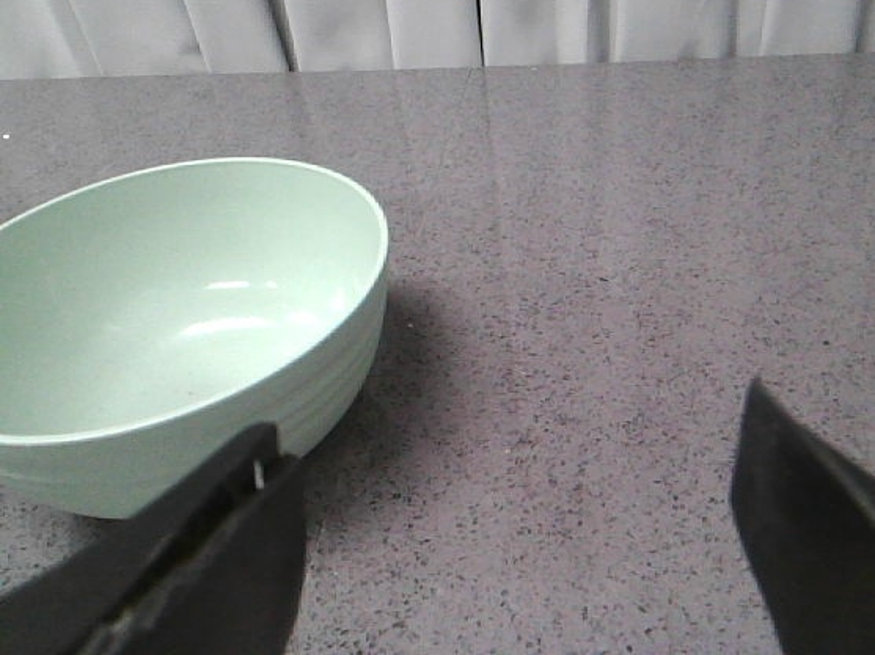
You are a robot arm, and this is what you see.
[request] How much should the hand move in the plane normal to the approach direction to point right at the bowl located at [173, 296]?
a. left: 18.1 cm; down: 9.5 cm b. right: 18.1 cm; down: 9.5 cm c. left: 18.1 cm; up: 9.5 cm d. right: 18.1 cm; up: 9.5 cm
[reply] a.
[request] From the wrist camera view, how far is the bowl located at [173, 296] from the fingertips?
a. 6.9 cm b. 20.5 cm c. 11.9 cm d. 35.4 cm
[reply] d.
